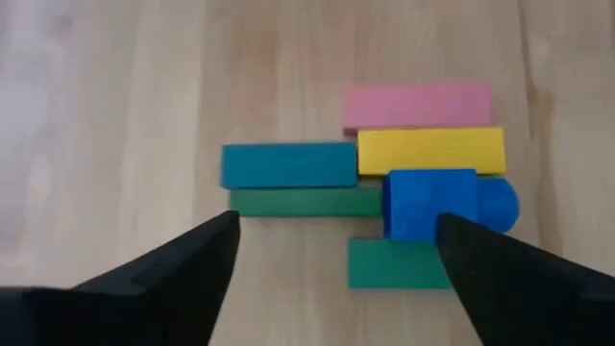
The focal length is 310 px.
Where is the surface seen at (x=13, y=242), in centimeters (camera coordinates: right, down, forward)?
(-18.0, 4.1, 18.7)

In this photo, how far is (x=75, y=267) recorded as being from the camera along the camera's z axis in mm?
181

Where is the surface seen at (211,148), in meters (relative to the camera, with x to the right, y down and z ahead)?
(-0.057, -0.016, 0.182)

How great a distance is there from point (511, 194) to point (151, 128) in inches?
7.71

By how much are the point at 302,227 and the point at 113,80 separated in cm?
15.1

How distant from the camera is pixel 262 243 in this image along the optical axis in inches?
6.73

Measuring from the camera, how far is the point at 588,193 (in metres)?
0.156

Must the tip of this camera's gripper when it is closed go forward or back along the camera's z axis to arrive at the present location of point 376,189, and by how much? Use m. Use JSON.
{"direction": "forward", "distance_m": 0.038}

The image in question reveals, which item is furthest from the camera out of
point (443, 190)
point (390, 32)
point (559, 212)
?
point (390, 32)

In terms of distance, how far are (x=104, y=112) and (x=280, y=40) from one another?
11.9 cm

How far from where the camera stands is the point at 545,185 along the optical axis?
0.159 m

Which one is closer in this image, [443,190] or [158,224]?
[443,190]

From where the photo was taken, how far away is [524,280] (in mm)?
68

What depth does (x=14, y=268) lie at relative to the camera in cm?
18.5

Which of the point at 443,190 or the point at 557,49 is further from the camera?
the point at 557,49

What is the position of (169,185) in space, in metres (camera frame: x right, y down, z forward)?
(-0.082, 0.006, 0.181)

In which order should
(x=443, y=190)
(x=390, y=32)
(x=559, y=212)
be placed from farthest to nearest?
(x=390, y=32) → (x=559, y=212) → (x=443, y=190)

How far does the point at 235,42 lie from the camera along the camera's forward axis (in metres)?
0.190

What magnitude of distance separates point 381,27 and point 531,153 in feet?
0.352

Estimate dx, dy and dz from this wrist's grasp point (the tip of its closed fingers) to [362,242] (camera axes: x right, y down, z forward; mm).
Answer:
(15, 13, 41)

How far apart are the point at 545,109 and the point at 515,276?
13.5 cm

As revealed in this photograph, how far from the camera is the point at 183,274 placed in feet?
0.225

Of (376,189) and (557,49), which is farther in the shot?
(557,49)

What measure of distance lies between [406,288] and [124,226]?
0.160 m

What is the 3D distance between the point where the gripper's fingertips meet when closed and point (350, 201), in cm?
4.0

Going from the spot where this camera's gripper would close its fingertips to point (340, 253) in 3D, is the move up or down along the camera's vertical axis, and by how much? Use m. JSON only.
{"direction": "down", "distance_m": 0.022}

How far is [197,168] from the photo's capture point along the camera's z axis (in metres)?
0.181
